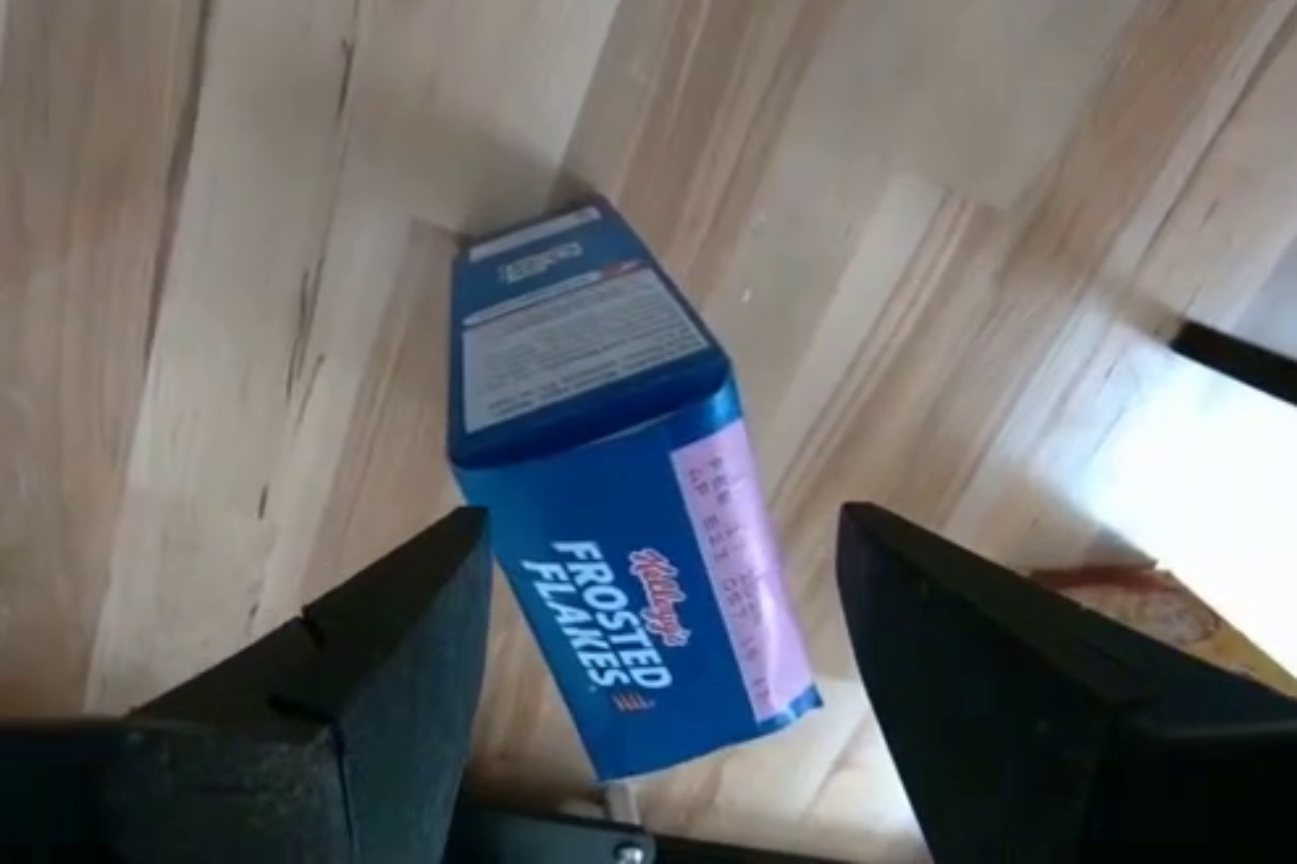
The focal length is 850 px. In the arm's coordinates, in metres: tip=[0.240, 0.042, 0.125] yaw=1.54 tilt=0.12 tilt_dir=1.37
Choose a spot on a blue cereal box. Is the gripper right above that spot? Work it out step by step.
Blue cereal box: pixel (597, 432)
Where the gripper would land: (656, 482)
Offset right in the picture ≈ -0.008 m
Offset up in the picture ≈ 0.009 m
Picture right, in the arm's axes = (cos(yaw), sin(yaw)) = (cos(1.54), sin(1.54)) = (0.031, 1.000)
Picture up, in the arm's axes = (-sin(yaw), cos(yaw)) = (-1.000, 0.031)
Move = offset right · picture right + offset up · picture up = -0.008 · (0.031, 1.000) + 0.009 · (-1.000, 0.031) = (-0.009, -0.008) m
Target = tip + move = (0.240, 0.042) + (-0.009, -0.008) = (0.231, 0.034) m
Distance to move = √((-0.009)² + (-0.008)²) = 0.012 m
Lined up (within 0.02 m)? 0.012 < 0.02, so yes
